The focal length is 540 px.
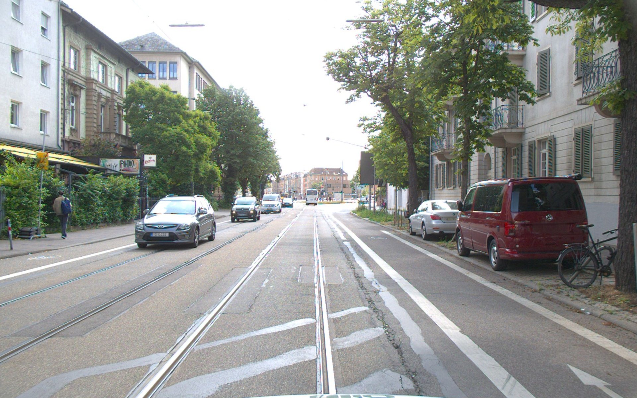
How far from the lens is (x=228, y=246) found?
646 inches

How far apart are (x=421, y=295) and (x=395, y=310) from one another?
143 centimetres

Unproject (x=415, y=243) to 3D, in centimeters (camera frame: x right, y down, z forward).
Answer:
(322, 161, 1881)

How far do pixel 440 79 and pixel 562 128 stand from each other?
6004mm

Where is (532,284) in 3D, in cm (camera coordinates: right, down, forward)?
(391, 157, 1002)

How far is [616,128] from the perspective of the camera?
16466 millimetres

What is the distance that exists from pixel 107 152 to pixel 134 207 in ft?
18.3

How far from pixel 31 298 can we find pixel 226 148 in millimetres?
60998

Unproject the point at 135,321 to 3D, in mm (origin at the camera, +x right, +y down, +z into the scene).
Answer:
(-2262, 1443, 6434)

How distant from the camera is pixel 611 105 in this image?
28.4 feet

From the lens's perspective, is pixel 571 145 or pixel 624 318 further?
pixel 571 145

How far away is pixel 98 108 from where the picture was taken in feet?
135

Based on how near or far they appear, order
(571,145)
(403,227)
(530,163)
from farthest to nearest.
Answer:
(403,227)
(530,163)
(571,145)

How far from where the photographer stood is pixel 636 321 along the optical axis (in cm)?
693

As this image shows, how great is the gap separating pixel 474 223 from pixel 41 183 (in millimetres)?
19511

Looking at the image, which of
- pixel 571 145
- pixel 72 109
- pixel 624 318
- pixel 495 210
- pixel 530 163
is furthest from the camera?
pixel 72 109

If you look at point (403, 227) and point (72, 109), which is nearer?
point (403, 227)

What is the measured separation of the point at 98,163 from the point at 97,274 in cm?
2682

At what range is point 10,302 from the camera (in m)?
7.62

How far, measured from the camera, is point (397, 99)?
90.4ft

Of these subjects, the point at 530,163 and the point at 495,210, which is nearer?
the point at 495,210

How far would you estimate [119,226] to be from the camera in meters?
29.0

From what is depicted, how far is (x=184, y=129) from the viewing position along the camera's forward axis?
4078 centimetres
